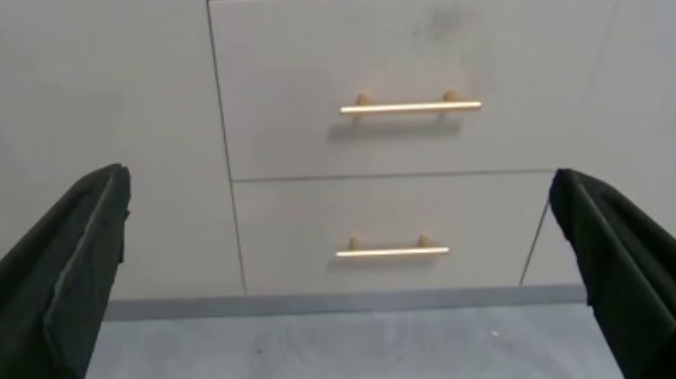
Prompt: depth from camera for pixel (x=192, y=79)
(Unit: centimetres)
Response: 63

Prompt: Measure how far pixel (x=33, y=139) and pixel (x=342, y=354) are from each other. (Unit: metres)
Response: 0.51

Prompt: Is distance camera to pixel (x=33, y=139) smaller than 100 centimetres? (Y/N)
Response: Y

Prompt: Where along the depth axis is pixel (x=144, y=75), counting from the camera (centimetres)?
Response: 62

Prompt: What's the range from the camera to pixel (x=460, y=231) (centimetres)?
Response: 84

